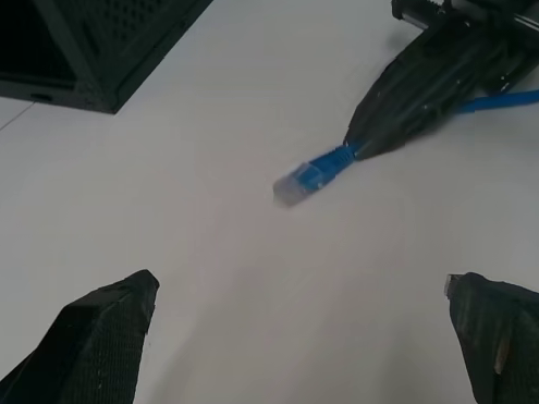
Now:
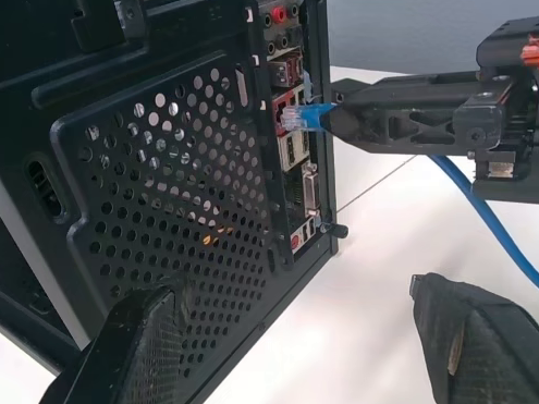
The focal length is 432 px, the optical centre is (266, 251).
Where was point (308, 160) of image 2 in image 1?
out of view
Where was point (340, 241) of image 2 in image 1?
out of view
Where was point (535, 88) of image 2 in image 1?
out of view
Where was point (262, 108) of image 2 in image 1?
out of view
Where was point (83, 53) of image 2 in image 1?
out of view
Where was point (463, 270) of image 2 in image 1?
out of view
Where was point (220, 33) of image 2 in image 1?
out of view
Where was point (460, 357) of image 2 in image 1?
on the gripper
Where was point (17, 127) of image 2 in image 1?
out of view
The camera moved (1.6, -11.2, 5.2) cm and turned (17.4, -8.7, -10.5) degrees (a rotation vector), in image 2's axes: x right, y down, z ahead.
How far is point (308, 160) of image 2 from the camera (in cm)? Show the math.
In image 1: out of view, so can't triangulate
Depth by eye ≈ 25.9 cm
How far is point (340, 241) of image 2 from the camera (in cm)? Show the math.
In image 1: out of view, so can't triangulate
Depth by eye ≈ 33.3 cm
